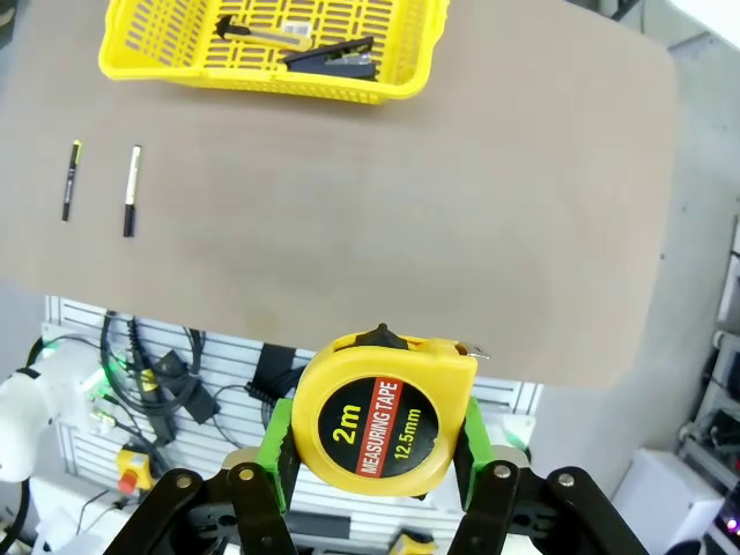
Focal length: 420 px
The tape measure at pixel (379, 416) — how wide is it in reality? About 51 millimetres, judging by the image.
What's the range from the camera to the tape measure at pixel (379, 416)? Roughly 121 millimetres from the viewpoint.
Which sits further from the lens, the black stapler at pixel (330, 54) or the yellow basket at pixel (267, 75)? The black stapler is the farther one.
